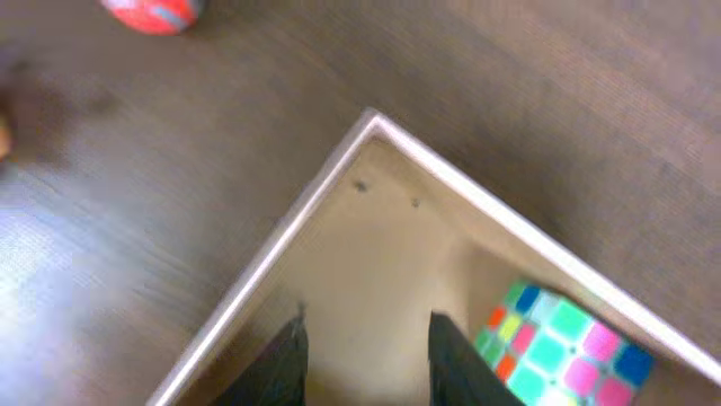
Query: At what distance from the camera does the point at (37, 223) appear?
Result: about 24.1 cm
Query: closer to camera: the point at (282, 271) or the cube at (563, 343)?
Result: the cube at (563, 343)
Query: What distance is the point at (189, 178) from the camera at?
Result: about 24.5 cm
Query: Let me know whether the point at (196, 228) is farther from the camera than 10 cm.
Result: yes
Query: Depth estimate for the point at (287, 361), please.
Result: about 7.2 cm
